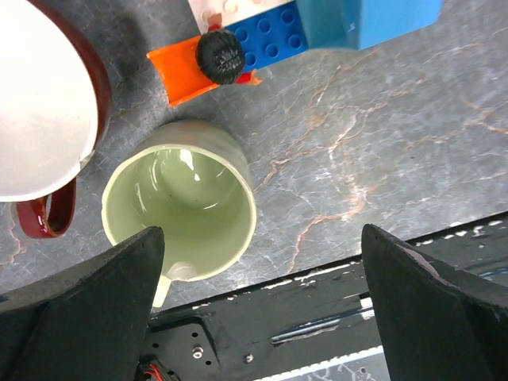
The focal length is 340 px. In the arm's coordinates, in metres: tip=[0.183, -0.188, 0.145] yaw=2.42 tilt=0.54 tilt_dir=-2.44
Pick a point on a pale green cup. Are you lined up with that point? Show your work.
Pale green cup: at (177, 190)
Where the gripper would land: (254, 194)
Offset right in the image ≈ -0.058 m
Offset up in the image ≈ -0.025 m
Image right, in the arm's axes = (cos(yaw), sin(yaw)) = (cos(2.42), sin(2.42)) = (-0.751, 0.661)
Image up, in the arm's axes = (-sin(yaw), cos(yaw)) = (-0.661, -0.751)
Move = offset right × image right + offset up × image up = -0.058 × (-0.751, 0.661) + (-0.025) × (-0.661, -0.751) = (0.060, -0.020) m
Goal = tip + move = (0.183, -0.188) + (0.060, -0.020) = (0.243, -0.208) m
Length of the move = √(0.060² + (-0.020)²) = 0.063 m
Lined up (within 0.02 m)? 0.063 ≥ 0.02, so no
